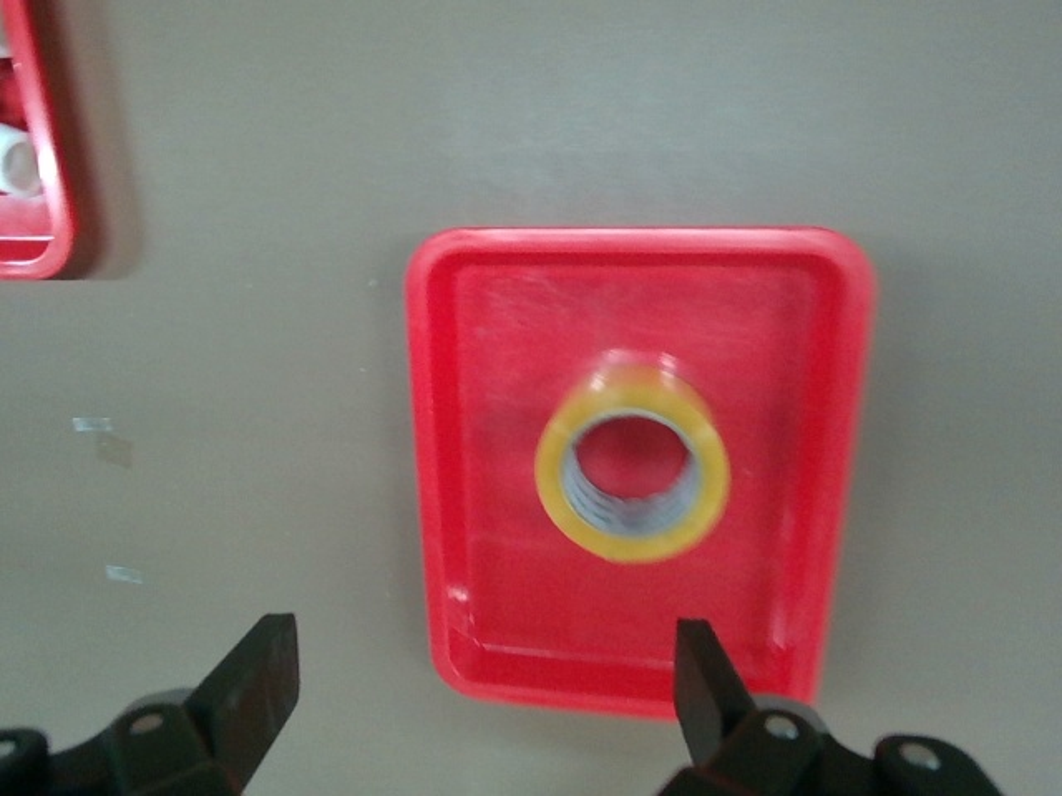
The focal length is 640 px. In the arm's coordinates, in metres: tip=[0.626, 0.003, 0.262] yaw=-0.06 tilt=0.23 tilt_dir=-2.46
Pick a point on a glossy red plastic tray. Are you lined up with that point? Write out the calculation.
Glossy red plastic tray: pixel (518, 310)
Spot straight below the gripper: (574, 405)
Offset right in the image ≈ -0.040 m
Offset up in the image ≈ 0.048 m
Image right, in the arm's axes = (cos(yaw), sin(yaw)) = (cos(-0.06), sin(-0.06)) = (0.998, -0.060)
Image up, in the arm's axes = (-sin(yaw), cos(yaw)) = (0.060, 0.998)
Move = offset right * image right + offset up * image up = -0.040 * (0.998, -0.060) + 0.048 * (0.060, 0.998) = (-0.037, 0.050) m
Target = tip + move = (0.626, 0.003) + (-0.037, 0.050) = (0.589, 0.053) m
Distance to move = sqrt((-0.037)^2 + 0.050^2) = 0.062 m
Lined up (within 0.02 m)? 0.062 >= 0.02, so no
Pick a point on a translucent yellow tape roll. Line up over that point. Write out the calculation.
Translucent yellow tape roll: pixel (657, 526)
Spot straight below the gripper: (574, 405)
Offset right in the image ≈ 0.050 m
Offset up in the image ≈ -0.078 m
Image right, in the arm's axes = (cos(yaw), sin(yaw)) = (cos(-0.06), sin(-0.06)) = (0.998, -0.060)
Image up, in the arm's axes = (-sin(yaw), cos(yaw)) = (0.060, 0.998)
Move = offset right * image right + offset up * image up = 0.050 * (0.998, -0.060) + (-0.078) * (0.060, 0.998) = (0.045, -0.081) m
Target = tip + move = (0.626, 0.003) + (0.045, -0.081) = (0.671, -0.078) m
Distance to move = sqrt(0.045^2 + (-0.081)^2) = 0.093 m
Already lined up (within 0.02 m)? 0.093 >= 0.02, so no
